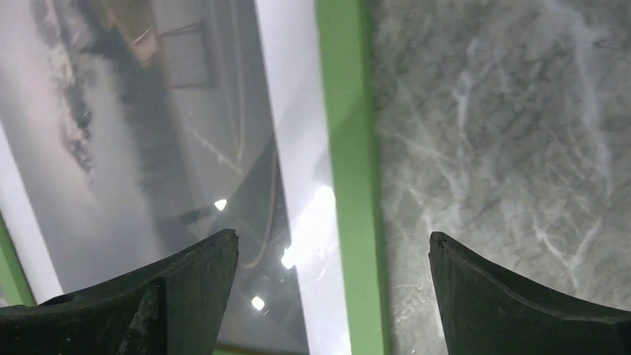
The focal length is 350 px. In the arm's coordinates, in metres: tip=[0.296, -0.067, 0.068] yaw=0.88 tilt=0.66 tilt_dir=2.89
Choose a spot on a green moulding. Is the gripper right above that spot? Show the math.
Green moulding: at (350, 162)
Going straight down, the gripper lands at: (361, 206)
Gap right in the picture ≈ -0.006 m
Gap up in the picture ≈ 0.024 m
Picture right, in the arm's axes = (cos(yaw), sin(yaw)) = (cos(0.88), sin(0.88)) = (0.637, 0.771)
Picture up, in the arm's axes = (-sin(yaw), cos(yaw)) = (-0.771, 0.637)
Move = gap right × picture right + gap up × picture up = -0.006 × (0.637, 0.771) + 0.024 × (-0.771, 0.637) = (-0.022, 0.011) m
Target = tip + move = (0.296, -0.067) + (-0.022, 0.011) = (0.274, -0.056) m
Length of the move = √((-0.022)² + 0.011²) = 0.025 m
Lined up (within 0.02 m)? 0.025 ≥ 0.02, so no
